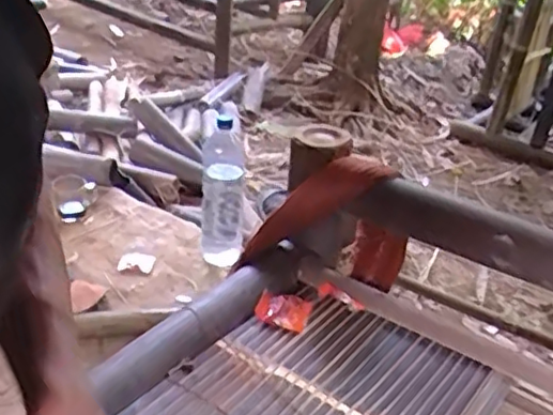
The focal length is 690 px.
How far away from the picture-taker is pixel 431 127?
2.887m

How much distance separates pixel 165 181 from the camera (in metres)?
1.817

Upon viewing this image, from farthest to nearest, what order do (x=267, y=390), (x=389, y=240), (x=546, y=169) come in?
(x=546, y=169), (x=389, y=240), (x=267, y=390)

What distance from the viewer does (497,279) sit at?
193.8 cm

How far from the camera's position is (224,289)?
0.781m

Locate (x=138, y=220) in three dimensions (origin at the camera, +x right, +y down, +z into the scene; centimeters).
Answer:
(-31.0, 3.0, 153.9)

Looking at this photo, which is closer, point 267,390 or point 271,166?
point 267,390

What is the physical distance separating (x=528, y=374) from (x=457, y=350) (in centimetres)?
7.4

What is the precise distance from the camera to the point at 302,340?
0.739 m

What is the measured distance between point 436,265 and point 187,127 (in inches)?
44.00

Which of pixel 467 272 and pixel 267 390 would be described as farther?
pixel 467 272

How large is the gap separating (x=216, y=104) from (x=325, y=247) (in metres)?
1.933

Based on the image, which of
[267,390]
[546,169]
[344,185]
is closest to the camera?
[267,390]

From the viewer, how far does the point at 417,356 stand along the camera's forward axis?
2.417 ft

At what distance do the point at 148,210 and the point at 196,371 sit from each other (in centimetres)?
95.2

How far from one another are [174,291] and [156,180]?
1.713 ft

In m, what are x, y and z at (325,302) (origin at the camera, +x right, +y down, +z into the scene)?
(0.057, 0.109, 0.794)

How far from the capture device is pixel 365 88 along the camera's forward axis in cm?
284.7

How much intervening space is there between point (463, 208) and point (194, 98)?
215.0 centimetres

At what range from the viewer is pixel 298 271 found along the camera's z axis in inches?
32.80

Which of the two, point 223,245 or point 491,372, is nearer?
point 491,372

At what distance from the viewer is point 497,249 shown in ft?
2.375

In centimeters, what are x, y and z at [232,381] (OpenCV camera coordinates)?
(-4.2, 16.7, 66.1)
